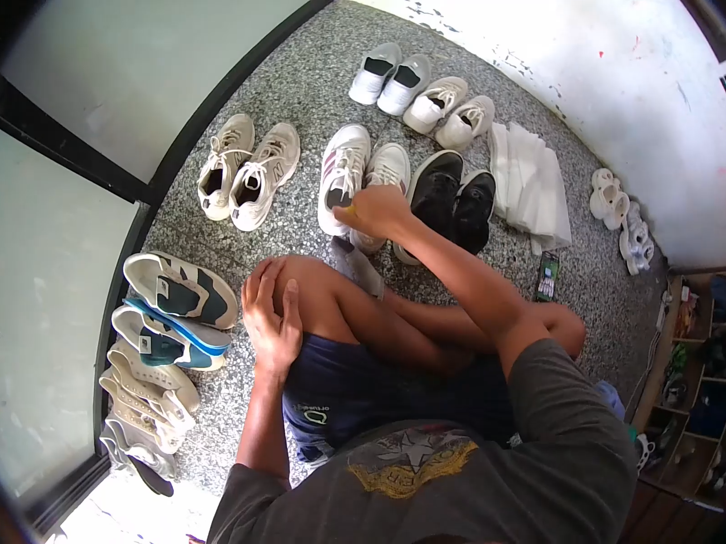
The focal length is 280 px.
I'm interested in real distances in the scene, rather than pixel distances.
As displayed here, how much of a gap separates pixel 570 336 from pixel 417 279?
0.374 meters

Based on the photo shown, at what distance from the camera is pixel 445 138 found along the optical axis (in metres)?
0.627

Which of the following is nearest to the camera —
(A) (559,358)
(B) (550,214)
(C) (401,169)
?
(A) (559,358)

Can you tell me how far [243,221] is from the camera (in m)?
0.522

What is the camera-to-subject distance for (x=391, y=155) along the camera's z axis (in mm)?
595

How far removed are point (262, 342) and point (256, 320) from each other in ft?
0.104

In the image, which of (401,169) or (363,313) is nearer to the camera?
(363,313)

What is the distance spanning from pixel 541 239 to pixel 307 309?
71.3 cm

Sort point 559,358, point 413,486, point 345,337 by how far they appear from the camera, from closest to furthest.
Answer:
point 413,486 → point 559,358 → point 345,337

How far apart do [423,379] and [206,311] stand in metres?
0.469

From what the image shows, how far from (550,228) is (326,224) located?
62.1 cm

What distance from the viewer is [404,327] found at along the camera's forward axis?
0.534 metres

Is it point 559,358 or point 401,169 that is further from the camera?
point 401,169

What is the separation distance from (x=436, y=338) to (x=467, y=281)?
6.80 inches

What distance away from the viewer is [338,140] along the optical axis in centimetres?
58.4

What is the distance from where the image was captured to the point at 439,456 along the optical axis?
27.3 centimetres

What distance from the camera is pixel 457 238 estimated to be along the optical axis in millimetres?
548

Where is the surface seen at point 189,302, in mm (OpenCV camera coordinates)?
(-353, 61, 485)

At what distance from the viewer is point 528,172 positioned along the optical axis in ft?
2.138

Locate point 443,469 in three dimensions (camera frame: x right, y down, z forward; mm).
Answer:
(87, 219, 242)

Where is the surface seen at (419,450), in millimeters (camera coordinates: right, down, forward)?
(74, 239, 310)

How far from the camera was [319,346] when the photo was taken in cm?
38.9

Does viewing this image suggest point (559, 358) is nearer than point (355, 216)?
Yes
